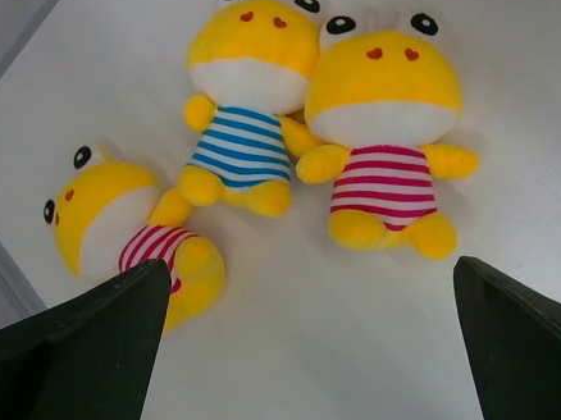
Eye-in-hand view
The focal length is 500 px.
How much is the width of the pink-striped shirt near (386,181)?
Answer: 7.7 cm
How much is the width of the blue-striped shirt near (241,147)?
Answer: 7.7 cm
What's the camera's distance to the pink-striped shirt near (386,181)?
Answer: 37.5 cm
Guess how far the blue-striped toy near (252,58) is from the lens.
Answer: 39.3 cm
